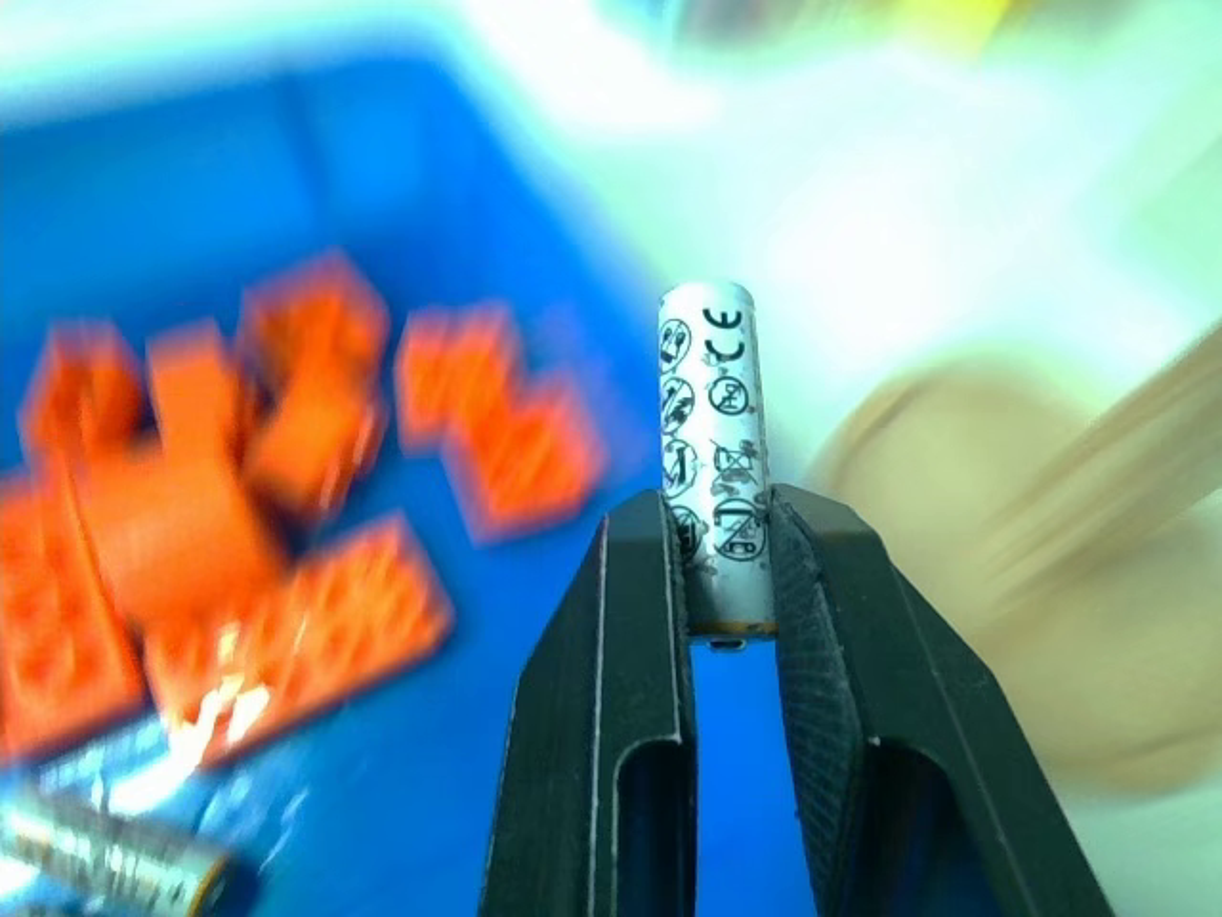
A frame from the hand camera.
Operator: Width across the silver cylinder at (715,447), please. Tell me briefly.
Robot: It measures about 14 mm.
Operator: Roughly how far is the silver cylinder at (715,447) from the orange two-by-four brick at (358,612) in the actual scene? Tell me briefly.
Robot: Around 116 mm, point to point.
Operator: I'd like the distance from the camera to the silver cylinder at (715,447). Tell me briefly.
Robot: Its depth is about 99 mm.
